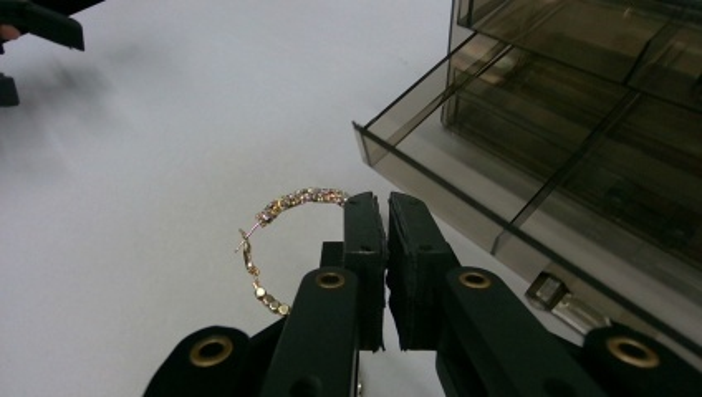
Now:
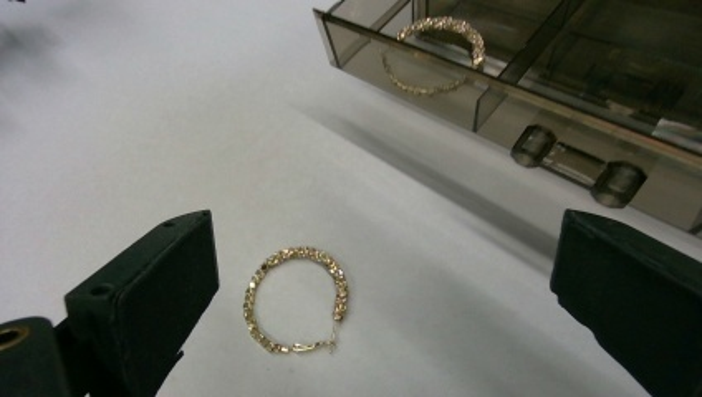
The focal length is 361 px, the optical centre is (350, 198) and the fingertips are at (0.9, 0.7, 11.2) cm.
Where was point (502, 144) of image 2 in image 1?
[520, 274]
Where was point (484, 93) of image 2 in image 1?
[501, 233]
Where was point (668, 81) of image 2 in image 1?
[679, 219]
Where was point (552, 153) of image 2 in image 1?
[561, 304]
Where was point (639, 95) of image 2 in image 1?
[653, 224]
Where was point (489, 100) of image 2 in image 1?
[507, 239]
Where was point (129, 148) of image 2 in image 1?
[167, 206]
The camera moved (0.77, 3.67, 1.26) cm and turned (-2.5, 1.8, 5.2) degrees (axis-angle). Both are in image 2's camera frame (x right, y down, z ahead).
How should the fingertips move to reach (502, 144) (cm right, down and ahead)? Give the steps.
Match in image 1: (520, 274)
Lens distortion: small
With the camera's turn undone = (520, 274) rotated by (2.5, -1.8, -5.2) degrees = (511, 242)
Shift in y = 242 - 144 = 98 px
Pixels from centre = 242 - 198 = 44 px
Depth = (focal length * move down - pixels from centre * move ahead) / shift = (361 * 3.67 - 44 * 1.26) / 98 = (1324.87 - 55.44) / 98 = 1269.43 / 98 = 13.0 cm
Right of the camera = (x - centre x) * depth / focal length = (502 - 350) * 13.0 / 361 = 5.5 cm
Down from the camera = (y - centre y) * depth / focal length = (144 - 198) * 13.0 / 361 = -1.9 cm
From the fingertips = (right, down, depth) - fingertips = (5.5, -1.9, 13.0) - (0.9, 0.7, 11.2) = (4.6, -2.6, 1.8) cm
Between the fingers? no
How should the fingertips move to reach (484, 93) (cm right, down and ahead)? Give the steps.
Match in image 1: (501, 233)
Lens distortion: small
With the camera's turn undone = (501, 233) rotated by (2.5, -1.8, -5.2) degrees = (489, 204)
Shift in y = 204 - 93 = 111 px
Pixels from centre = 204 - 198 = 6 px
Depth = (focal length * move down - pixels from centre * move ahead) / shift = (361 * 3.67 - 6 * 1.26) / 111 = (1324.87 - 7.56) / 111 = 1317.31 / 111 = 11.9 cm
Right of the camera = (x - centre x) * depth / focal length = (484 - 350) * 11.9 / 361 = 4.4 cm
Down from the camera = (y - centre y) * depth / focal length = (93 - 198) * 11.9 / 361 = -3.5 cm
From the fingertips = (right, down, depth) - fingertips = (4.4, -3.5, 11.9) - (0.9, 0.7, 11.2) = (3.5, -4.2, 0.7) cm
Between the fingers? no
